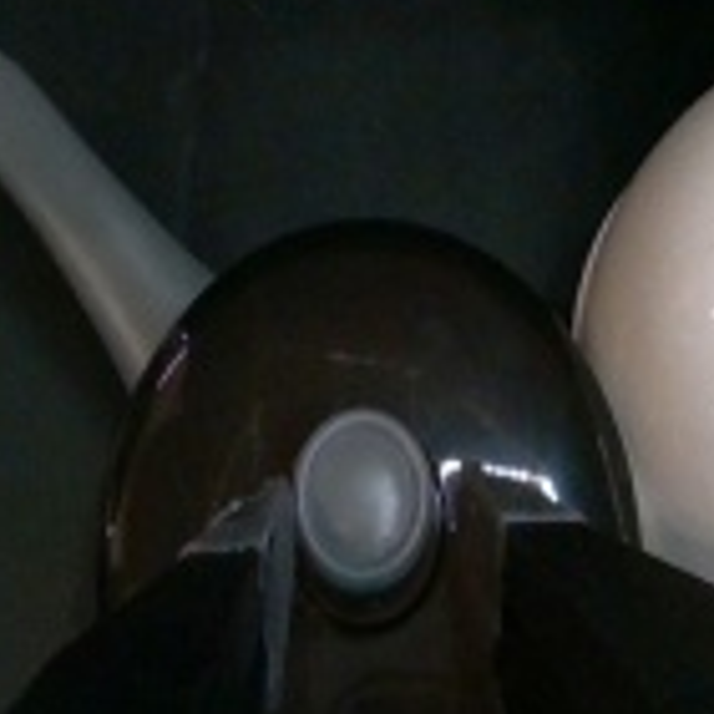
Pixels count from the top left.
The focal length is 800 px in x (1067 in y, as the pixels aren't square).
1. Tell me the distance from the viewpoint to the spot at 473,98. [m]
Depth: 0.258 m.
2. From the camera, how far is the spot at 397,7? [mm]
It's 276 mm away.
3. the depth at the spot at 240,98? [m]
That's 0.264 m.
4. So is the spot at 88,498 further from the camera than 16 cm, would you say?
yes
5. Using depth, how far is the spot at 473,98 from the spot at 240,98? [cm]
Straight line: 7.6 cm.
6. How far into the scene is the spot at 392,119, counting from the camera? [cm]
The spot at 392,119 sits about 25.7 cm away.
